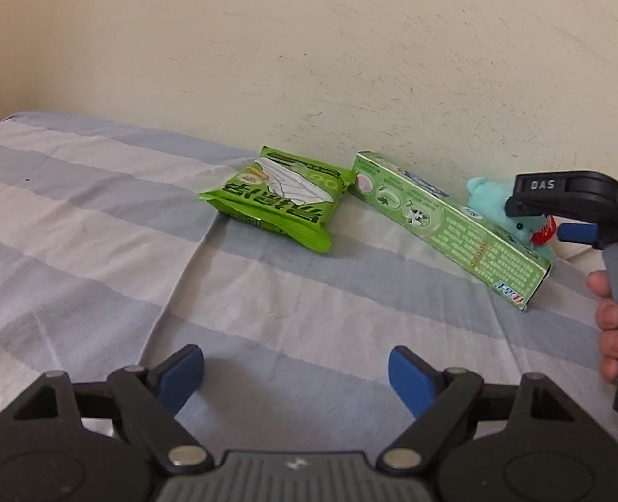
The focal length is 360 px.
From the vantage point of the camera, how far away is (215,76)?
1.079ft

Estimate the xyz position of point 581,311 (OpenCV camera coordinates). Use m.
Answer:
(0.266, 0.055, 0.277)

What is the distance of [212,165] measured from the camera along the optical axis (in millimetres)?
317

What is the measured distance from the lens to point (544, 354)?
212 mm

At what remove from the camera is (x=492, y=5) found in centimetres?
24.3

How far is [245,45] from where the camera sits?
0.307 m

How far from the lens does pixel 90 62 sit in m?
0.328

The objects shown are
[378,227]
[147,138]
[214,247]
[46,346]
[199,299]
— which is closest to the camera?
[46,346]

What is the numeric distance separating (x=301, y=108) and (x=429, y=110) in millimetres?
123

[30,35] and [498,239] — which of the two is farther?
[30,35]

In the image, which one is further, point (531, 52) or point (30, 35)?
point (30, 35)

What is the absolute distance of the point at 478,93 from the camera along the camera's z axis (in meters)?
0.295

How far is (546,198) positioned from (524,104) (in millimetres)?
134

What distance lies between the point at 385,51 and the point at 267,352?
277 mm

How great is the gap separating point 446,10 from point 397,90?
0.095 metres

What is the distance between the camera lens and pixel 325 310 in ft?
0.658

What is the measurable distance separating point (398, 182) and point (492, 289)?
12.0cm

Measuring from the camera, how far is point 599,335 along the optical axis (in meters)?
0.251

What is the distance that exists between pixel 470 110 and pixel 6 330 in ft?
1.288

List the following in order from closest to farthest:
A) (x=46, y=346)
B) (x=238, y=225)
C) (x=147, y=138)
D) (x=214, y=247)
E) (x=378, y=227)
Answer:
1. (x=46, y=346)
2. (x=214, y=247)
3. (x=238, y=225)
4. (x=378, y=227)
5. (x=147, y=138)

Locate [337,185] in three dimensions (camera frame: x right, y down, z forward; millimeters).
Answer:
(24, -54, 296)

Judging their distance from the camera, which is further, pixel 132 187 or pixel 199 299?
pixel 132 187

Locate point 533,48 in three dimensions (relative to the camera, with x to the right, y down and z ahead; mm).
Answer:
(212, -192, 255)
